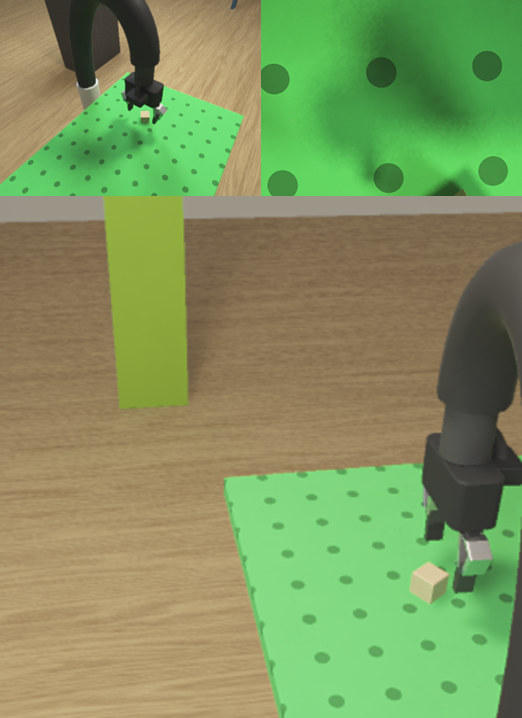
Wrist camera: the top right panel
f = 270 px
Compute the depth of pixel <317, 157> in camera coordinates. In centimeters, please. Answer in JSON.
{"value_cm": 15.6}
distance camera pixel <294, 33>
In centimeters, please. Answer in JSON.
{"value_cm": 16.2}
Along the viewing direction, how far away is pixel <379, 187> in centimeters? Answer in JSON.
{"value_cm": 15.0}
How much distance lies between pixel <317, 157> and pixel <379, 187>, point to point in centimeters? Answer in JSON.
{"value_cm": 3.9}
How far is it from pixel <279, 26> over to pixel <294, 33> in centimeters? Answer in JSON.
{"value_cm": 0.9}
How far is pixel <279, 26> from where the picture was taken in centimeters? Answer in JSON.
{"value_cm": 16.3}
